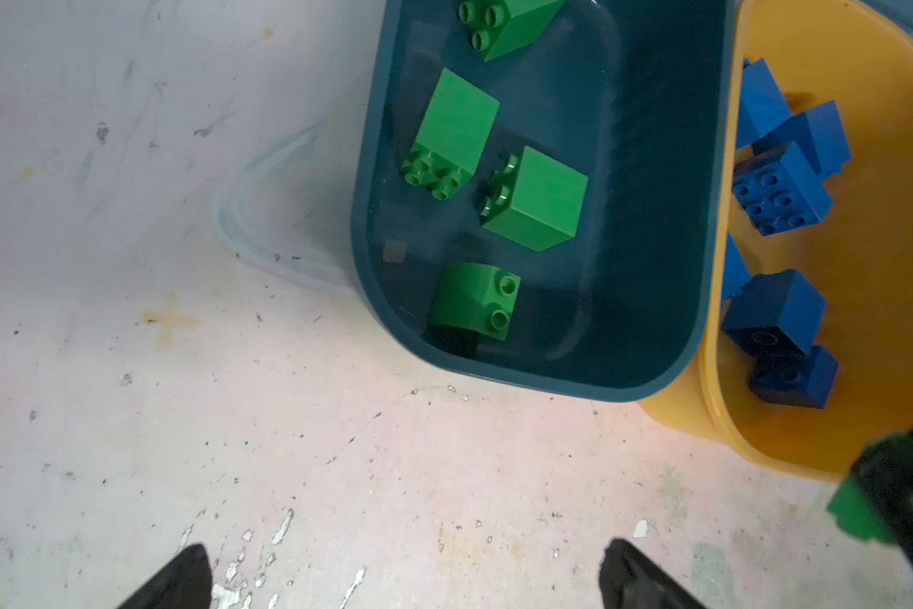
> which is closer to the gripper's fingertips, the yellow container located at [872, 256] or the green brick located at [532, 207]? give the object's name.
The green brick
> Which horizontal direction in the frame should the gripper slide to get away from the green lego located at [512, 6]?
Left
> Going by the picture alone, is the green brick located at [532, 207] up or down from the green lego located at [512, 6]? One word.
Down
